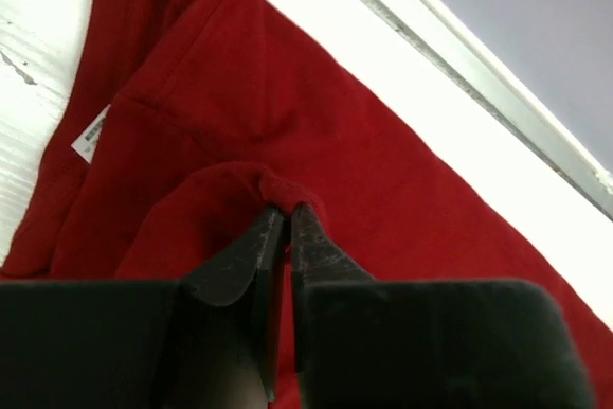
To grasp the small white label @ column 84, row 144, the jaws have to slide left.
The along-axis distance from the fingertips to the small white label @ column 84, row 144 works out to 3.8 centimetres.
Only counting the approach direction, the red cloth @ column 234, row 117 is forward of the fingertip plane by 7.2 centimetres.
